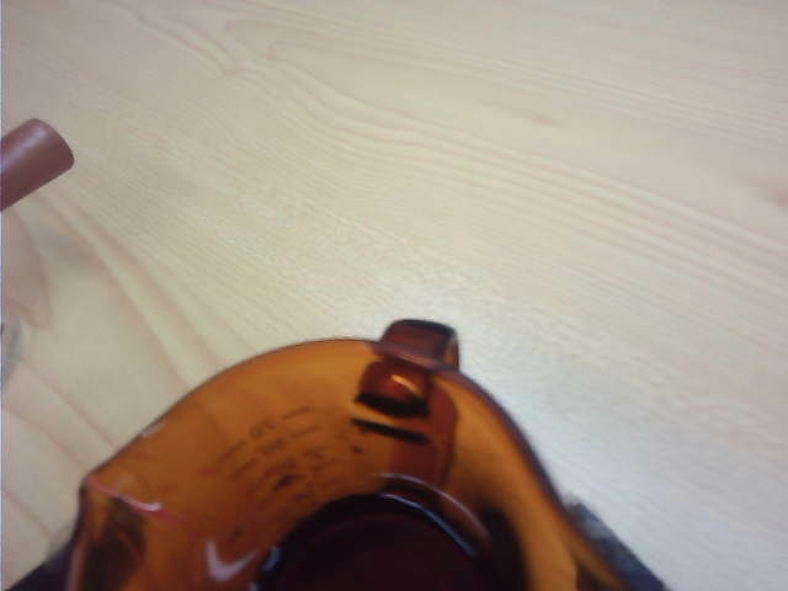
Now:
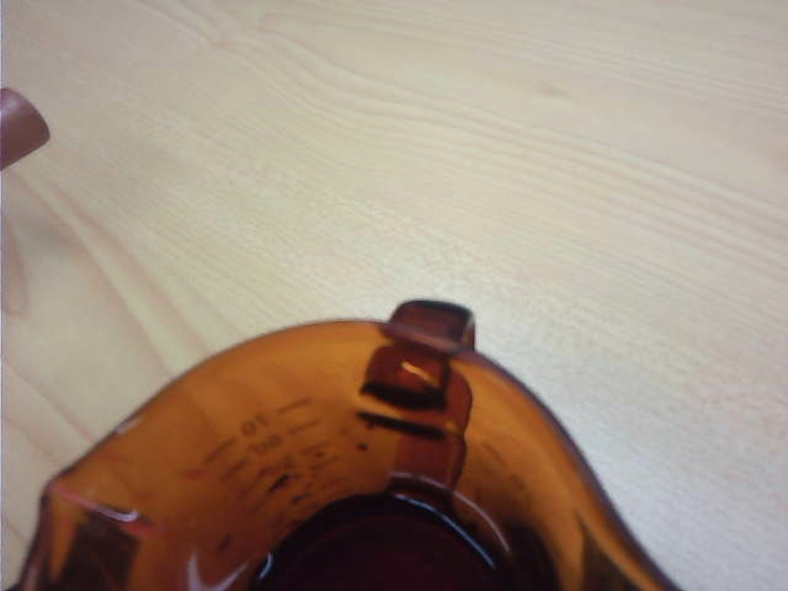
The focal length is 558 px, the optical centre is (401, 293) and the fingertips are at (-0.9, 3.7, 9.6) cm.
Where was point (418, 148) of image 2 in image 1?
[416, 172]
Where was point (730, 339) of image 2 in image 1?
[701, 355]
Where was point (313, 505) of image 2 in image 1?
[313, 503]
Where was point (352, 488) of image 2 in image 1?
[349, 487]
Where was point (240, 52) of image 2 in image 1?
[250, 79]
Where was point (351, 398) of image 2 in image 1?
[347, 406]
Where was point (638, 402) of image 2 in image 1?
[615, 412]
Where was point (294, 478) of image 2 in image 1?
[297, 477]
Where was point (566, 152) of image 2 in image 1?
[555, 177]
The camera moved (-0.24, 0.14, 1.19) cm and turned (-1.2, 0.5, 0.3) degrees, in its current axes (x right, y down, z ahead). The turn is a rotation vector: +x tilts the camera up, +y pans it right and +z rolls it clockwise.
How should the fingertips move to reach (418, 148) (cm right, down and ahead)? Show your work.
Same point in image 1: (416, 172)
Lens distortion: small
With the camera's turn undone = (416, 172) rotated by (1.2, -0.5, -0.3) degrees = (411, 160)
Disparity in y = 160 - 148 = 12 px
Pixels from centre = 160 - 293 = -133 px
Depth = (focal length × move down - pixels from centre × move ahead) / disparity = (558 × 0.14 - (-133) × 1.19) / 12 = (78.12 - (-158.27)) / 12 = 236.39 / 12 = 19.7 cm
Right of the camera = (x - centre x) × depth / focal length = (418 - 401) × 19.7 / 558 = 0.6 cm
Down from the camera = (y - centre y) × depth / focal length = (148 - 293) × 19.7 / 558 = -5.1 cm
Offset = (right, down, depth) - fingertips = (0.6, -5.1, 19.7) - (-0.9, 3.7, 9.6) = (1.5, -8.8, 10.1) cm
Would closing now pinch that exact spot? no
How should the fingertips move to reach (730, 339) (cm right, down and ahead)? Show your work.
Same point in image 1: (701, 355)
Lens distortion: small
With the camera's turn undone = (701, 355) rotated by (1.2, -0.5, -0.3) degrees = (694, 341)
Disparity in x = 694 - 730 = -36 px
Pixels from centre = 694 - 401 = 293 px
Depth = (focal length × move right - pixels from centre × move ahead) / disparity = (558 × (-0.24) - 293 × 1.19) / (-36) = (-133.92 - 348.67) / (-36) = -482.59 / (-36) = 13.4 cm
Right of the camera = (x - centre x) × depth / focal length = (730 - 401) × 13.4 / 558 = 7.9 cm
Down from the camera = (y - centre y) × depth / focal length = (339 - 293) × 13.4 / 558 = 1.1 cm
Offset = (right, down, depth) - fingertips = (7.9, 1.1, 13.4) - (-0.9, 3.7, 9.6) = (8.8, -2.6, 3.8) cm
Would closing now pinch that exact spot? no
